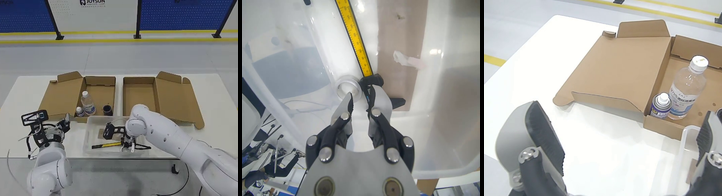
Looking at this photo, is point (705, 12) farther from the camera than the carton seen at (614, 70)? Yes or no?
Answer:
Yes.
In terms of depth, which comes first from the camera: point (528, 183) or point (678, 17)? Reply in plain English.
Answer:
Point (528, 183) is closest.
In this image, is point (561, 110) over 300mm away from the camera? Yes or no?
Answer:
Yes.
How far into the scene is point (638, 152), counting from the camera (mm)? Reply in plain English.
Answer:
About 376mm from the camera.
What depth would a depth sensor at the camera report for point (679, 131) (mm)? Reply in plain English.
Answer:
Point (679, 131) sits about 343mm away.
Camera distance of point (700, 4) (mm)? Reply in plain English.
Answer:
1983mm, roughly.
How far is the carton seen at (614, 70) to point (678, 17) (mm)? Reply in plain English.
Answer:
Around 2095mm.
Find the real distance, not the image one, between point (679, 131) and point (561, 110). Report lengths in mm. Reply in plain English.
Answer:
315mm
